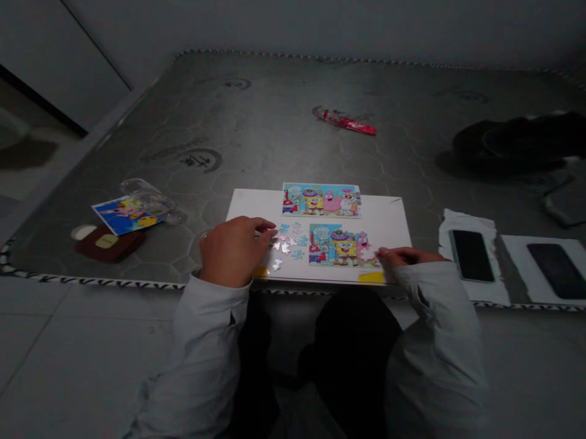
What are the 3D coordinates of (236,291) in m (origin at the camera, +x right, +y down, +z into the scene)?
(-0.060, 0.100, 0.195)

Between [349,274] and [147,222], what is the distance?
493 millimetres

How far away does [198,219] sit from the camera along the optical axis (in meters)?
0.490

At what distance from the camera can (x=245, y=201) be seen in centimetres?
37.2

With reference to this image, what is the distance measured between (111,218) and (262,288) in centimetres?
43.1

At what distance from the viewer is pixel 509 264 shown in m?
0.459

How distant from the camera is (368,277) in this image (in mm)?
315

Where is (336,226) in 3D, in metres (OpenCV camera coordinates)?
(0.081, 0.017, 0.356)

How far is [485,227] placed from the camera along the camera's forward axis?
1.614 feet

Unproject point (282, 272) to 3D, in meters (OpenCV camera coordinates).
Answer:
(-0.018, 0.118, 0.316)

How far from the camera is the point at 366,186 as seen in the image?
574mm

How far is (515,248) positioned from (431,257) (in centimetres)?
41.7

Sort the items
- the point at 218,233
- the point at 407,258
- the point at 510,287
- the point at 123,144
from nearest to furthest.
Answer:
the point at 218,233, the point at 407,258, the point at 510,287, the point at 123,144

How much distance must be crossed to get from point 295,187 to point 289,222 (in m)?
0.103

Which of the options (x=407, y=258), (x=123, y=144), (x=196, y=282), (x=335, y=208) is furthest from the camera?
(x=123, y=144)

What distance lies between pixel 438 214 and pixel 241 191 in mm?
531

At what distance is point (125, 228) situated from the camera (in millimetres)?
437

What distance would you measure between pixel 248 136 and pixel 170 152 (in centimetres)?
26.6

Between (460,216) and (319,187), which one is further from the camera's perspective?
(460,216)

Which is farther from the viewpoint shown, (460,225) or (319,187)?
(460,225)

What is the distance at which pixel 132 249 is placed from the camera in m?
0.443

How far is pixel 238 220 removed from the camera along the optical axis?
24.0 centimetres
